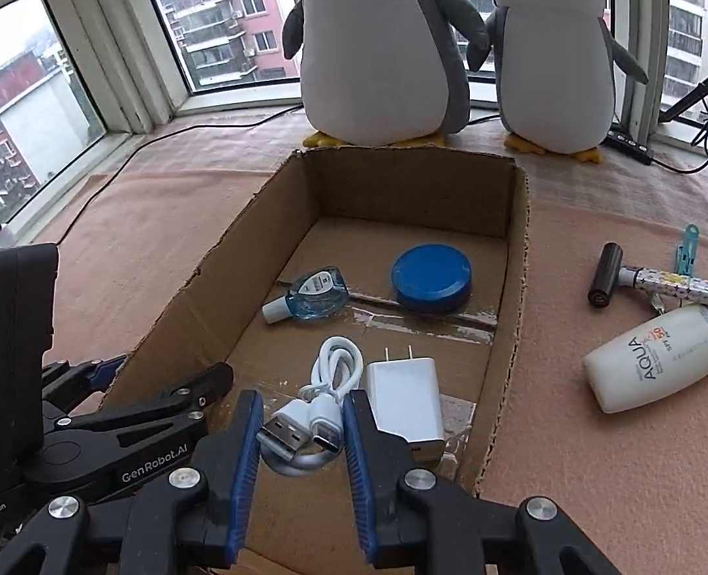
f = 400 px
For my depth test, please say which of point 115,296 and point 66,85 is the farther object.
point 66,85
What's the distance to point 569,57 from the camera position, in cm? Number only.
27.8
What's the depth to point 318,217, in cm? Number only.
32.4
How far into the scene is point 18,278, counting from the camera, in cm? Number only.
10.0
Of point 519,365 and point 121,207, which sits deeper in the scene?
point 121,207
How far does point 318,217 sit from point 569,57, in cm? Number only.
27.3
